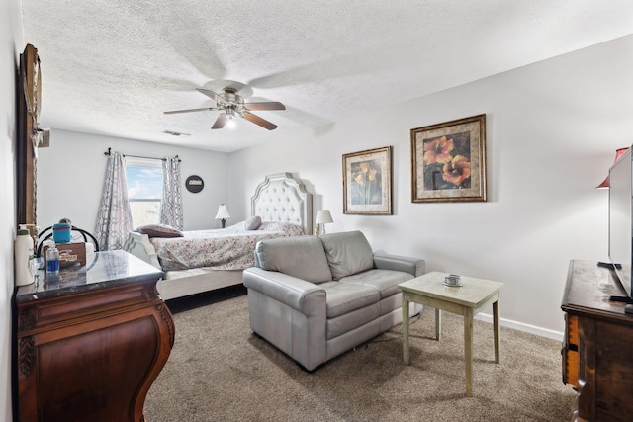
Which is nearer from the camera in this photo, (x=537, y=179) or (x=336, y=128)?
(x=537, y=179)

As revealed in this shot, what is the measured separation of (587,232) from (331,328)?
221cm

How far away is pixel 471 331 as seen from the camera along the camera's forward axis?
170 cm

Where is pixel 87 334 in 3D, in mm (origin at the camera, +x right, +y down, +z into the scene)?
(-925, 500, 1104)

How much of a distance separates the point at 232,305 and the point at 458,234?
8.91 feet

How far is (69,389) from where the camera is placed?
1.07m

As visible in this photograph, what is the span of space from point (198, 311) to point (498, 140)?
3657 mm

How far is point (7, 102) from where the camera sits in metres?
0.97

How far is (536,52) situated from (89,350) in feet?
11.5

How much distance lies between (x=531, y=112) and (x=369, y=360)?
2571 mm

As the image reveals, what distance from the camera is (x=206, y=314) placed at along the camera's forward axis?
305cm

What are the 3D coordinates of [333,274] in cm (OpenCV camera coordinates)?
(18, 65, 280)

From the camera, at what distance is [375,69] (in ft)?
8.25

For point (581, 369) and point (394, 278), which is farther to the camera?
point (394, 278)

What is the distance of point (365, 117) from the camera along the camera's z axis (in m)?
3.72

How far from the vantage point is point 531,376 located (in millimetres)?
1885

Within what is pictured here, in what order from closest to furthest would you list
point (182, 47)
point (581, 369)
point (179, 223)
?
point (581, 369)
point (182, 47)
point (179, 223)

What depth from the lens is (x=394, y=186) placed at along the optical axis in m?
3.45

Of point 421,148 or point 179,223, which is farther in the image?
point 179,223

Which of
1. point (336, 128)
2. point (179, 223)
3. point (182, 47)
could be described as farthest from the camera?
point (179, 223)

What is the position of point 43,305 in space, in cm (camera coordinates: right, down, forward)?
(-102, 35, 102)

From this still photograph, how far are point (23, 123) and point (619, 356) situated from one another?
8.76ft

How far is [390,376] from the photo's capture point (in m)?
1.90
